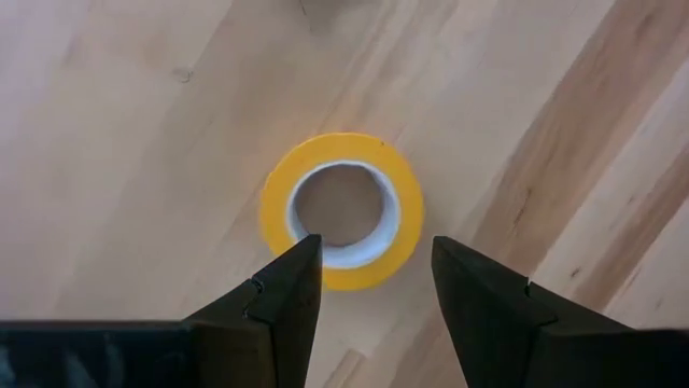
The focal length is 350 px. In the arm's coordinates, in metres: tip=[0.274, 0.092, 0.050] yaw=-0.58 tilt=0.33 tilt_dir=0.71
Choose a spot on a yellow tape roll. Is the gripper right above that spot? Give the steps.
Yellow tape roll: at (342, 210)
Spot straight below the gripper: (358, 235)
Error right in the image: about -0.007 m
Error up in the image: about 0.012 m
Image right, in the arm's axes = (cos(yaw), sin(yaw)) = (cos(-0.58), sin(-0.58)) = (0.836, -0.548)
Image up, in the arm's axes = (-sin(yaw), cos(yaw)) = (0.548, 0.836)
Move = error right * image right + error up * image up = -0.007 * (0.836, -0.548) + 0.012 * (0.548, 0.836) = (0.001, 0.014) m
New position = tip + move = (0.274, 0.092) + (0.001, 0.014) = (0.275, 0.106) m
Distance to move = sqrt(0.001^2 + 0.014^2) = 0.014 m
Lined up (within 0.02 m)? 0.014 < 0.02, so yes
